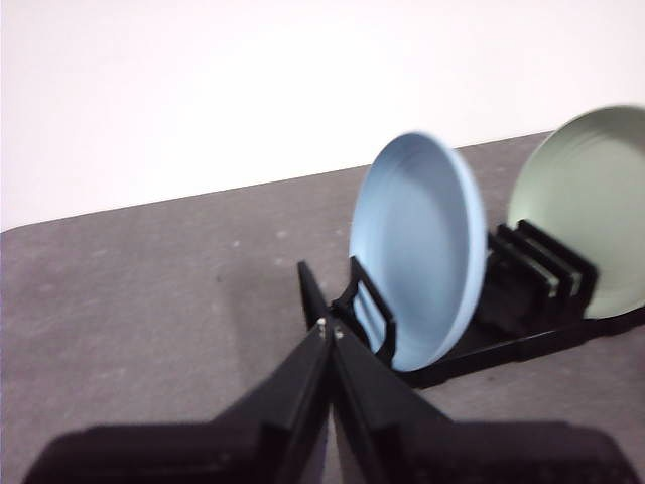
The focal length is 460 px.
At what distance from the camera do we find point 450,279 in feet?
1.13

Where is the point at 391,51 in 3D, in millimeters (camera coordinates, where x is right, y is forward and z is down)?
(99, 740, -307)

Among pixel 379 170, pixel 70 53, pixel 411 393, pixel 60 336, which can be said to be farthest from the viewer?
pixel 70 53

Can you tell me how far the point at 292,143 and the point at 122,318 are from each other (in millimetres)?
402

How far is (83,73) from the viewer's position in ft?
2.12

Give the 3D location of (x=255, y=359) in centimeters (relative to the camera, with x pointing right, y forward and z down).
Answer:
(-7.0, 42.8, 10.9)

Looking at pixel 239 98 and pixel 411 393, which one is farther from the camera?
pixel 239 98

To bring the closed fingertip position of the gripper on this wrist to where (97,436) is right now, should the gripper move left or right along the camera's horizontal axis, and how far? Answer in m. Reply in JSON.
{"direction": "left", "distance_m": 0.028}

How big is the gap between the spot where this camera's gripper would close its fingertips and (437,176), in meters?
0.26

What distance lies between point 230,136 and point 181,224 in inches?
6.58

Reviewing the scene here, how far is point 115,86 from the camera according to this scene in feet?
2.18

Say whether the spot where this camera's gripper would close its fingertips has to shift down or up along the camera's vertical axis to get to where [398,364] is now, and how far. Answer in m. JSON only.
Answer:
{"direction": "down", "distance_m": 0.071}

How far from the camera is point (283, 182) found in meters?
0.78

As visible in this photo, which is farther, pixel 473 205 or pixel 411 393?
pixel 473 205

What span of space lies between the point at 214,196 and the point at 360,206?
0.37 metres

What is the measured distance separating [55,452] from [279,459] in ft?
0.10

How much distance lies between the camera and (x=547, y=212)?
0.48 m

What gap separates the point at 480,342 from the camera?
0.41 metres

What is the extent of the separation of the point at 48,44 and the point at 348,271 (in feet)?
1.67

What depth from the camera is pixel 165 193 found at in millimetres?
753

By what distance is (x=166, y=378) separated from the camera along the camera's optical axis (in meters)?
0.42

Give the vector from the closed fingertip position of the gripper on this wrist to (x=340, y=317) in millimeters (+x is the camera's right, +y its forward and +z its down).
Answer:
(10, 318, 47)

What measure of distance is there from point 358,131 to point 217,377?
510mm

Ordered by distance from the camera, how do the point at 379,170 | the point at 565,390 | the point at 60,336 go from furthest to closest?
the point at 60,336
the point at 379,170
the point at 565,390

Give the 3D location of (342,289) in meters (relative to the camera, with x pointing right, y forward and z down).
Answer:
(0.013, 0.510, 0.053)

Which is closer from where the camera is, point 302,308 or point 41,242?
point 302,308

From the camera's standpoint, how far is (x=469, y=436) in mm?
55
